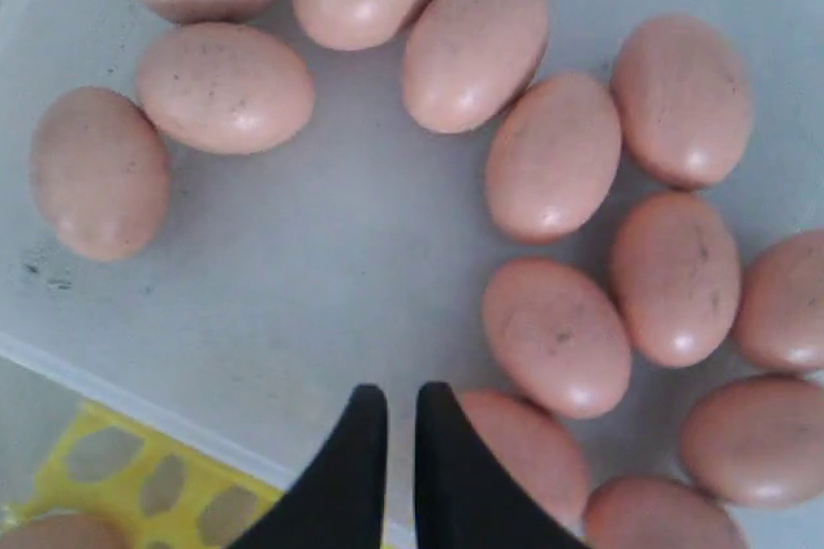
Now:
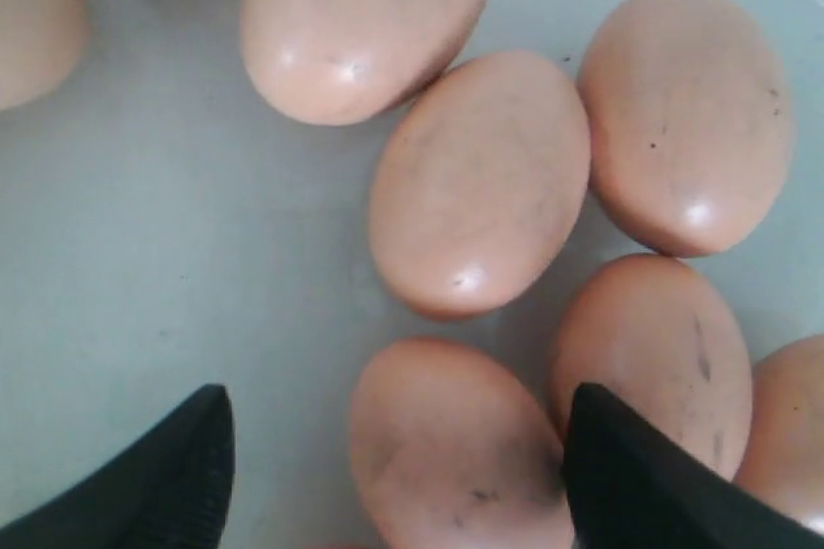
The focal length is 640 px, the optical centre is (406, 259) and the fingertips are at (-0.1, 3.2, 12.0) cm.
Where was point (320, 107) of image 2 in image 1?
[453, 122]
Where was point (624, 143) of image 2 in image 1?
[642, 121]
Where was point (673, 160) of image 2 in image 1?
[673, 129]
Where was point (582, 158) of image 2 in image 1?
[616, 133]
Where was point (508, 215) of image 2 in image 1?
[572, 172]
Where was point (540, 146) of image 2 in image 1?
[589, 128]
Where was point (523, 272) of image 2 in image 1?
[586, 205]
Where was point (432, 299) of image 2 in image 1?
[529, 231]
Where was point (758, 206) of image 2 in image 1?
[731, 153]
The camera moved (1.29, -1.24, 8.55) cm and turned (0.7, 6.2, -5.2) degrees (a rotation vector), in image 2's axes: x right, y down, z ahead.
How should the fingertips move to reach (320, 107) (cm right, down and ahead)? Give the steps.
Match in image 1: (453, 122)
Lens distortion: small
With the camera's turn undone = (453, 122) rotated by (-0.7, -6.2, 5.2) degrees = (396, 132)
Parallax in x = 396 - 320 = 76 px
Pixels from centre = 396 - 406 = -10 px
Depth = (focal length * move right - pixels from centre * move ahead) / parallax = (640 * 1.29 - (-10) * 8.55) / 76 = (825.6 - (-85.5)) / 76 = 911.1 / 76 = 12.0 cm
Right of the camera = (x - centre x) * depth / focal length = (320 - 406) * 12.0 / 640 = -1.6 cm
Down from the camera = (y - centre y) * depth / focal length = (107 - 259) * 12.0 / 640 = -2.9 cm
From the fingertips = (right, down, depth) - fingertips = (-1.6, -2.9, 12.0) - (-0.1, 3.2, 12.0) = (-1.5, -6.1, 0.0) cm
If I closed now, would that point be between the fingertips? no
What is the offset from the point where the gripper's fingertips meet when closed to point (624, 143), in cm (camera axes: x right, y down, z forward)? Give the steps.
Match in image 1: (642, 121)
Lens distortion: small
With the camera's turn undone = (642, 121) rotated by (-0.7, -6.2, 5.2) degrees = (576, 152)
Parallax in x = 576 - 624 = -48 px
Pixels from centre = 576 - 406 = 170 px
Depth = (focal length * move right - pixels from centre * move ahead) / parallax = (640 * 1.29 - 170 * 8.55) / (-48) = (825.6 - 1453.5) / (-48) = -627.9 / (-48) = 13.1 cm
Right of the camera = (x - centre x) * depth / focal length = (624 - 406) * 13.1 / 640 = 4.5 cm
Down from the camera = (y - centre y) * depth / focal length = (143 - 259) * 13.1 / 640 = -2.4 cm
From the fingertips = (right, down, depth) - fingertips = (4.5, -2.4, 13.1) - (-0.1, 3.2, 12.0) = (4.6, -5.6, 1.1) cm
If I closed now, would that point be between the fingertips? no
